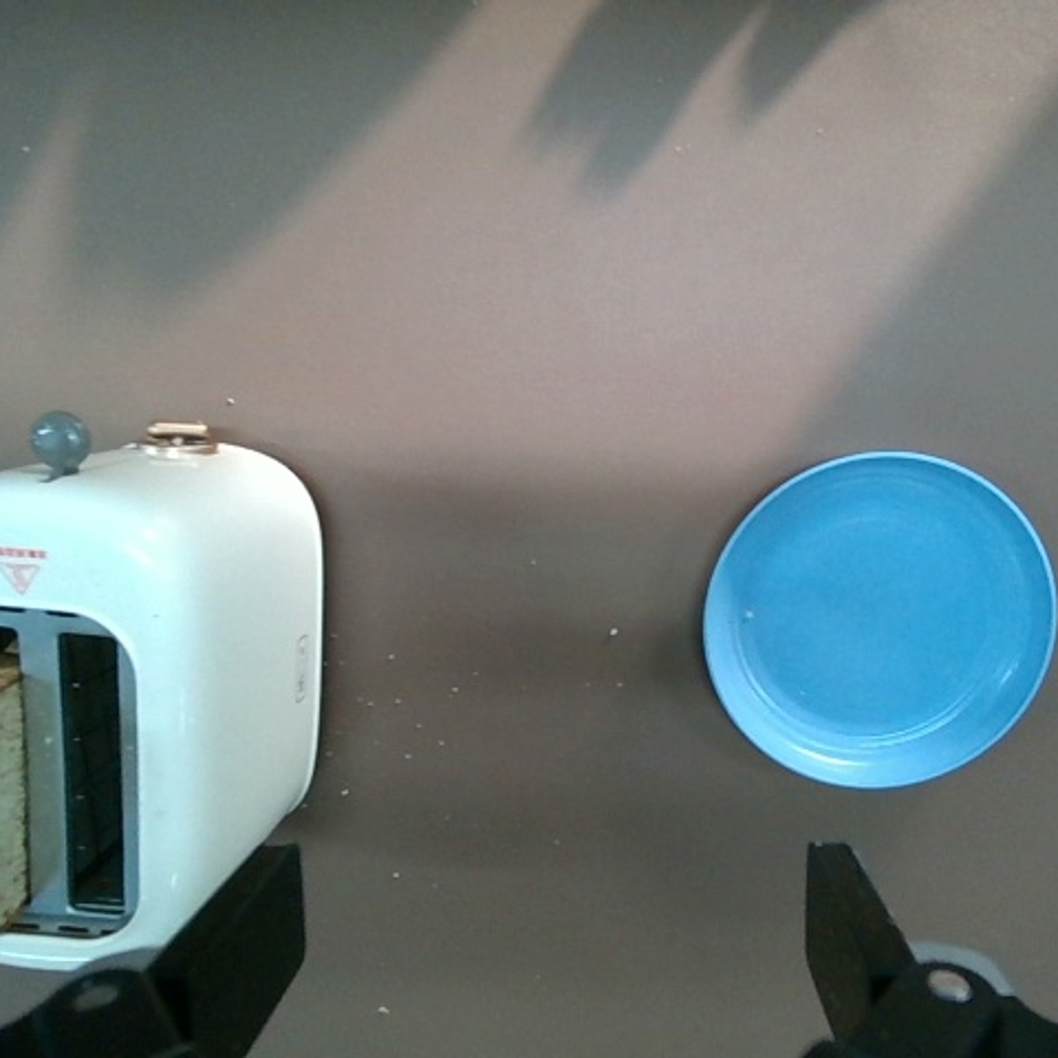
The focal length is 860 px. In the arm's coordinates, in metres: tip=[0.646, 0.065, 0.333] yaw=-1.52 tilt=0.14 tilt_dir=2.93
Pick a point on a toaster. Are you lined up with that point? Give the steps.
Toaster: pixel (184, 662)
Where the gripper would land: (614, 516)
Offset right in the image ≈ -0.175 m
Offset up in the image ≈ -0.028 m
Image right, in the arm's axes = (cos(yaw), sin(yaw)) = (cos(-1.52), sin(-1.52)) = (0.051, -0.999)
Image up, in the arm's axes = (-sin(yaw), cos(yaw)) = (0.999, 0.051)
Move = offset right · image right + offset up · image up = -0.175 · (0.051, -0.999) + (-0.028) · (0.999, 0.051) = (-0.037, 0.173) m
Goal = tip + move = (0.646, 0.065) + (-0.037, 0.173) = (0.609, 0.238) m
Length of the move = √((-0.037)² + 0.173²) = 0.177 m
Lined up (within 0.02 m)? 0.177 ≥ 0.02, so no
